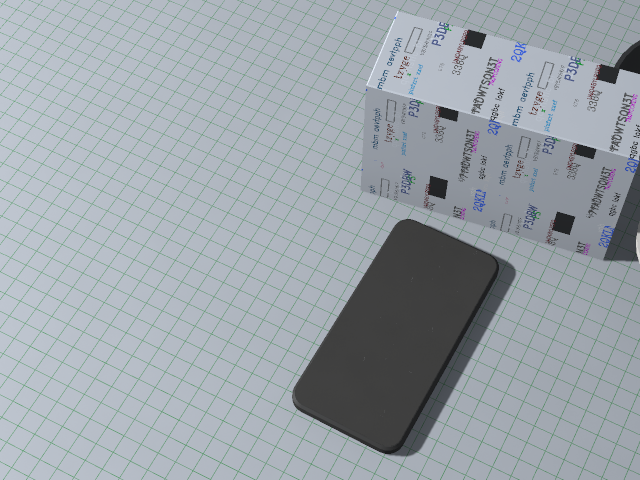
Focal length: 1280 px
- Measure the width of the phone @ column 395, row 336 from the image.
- 7.1 centimeters
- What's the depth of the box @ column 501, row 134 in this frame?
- 73.0 centimeters
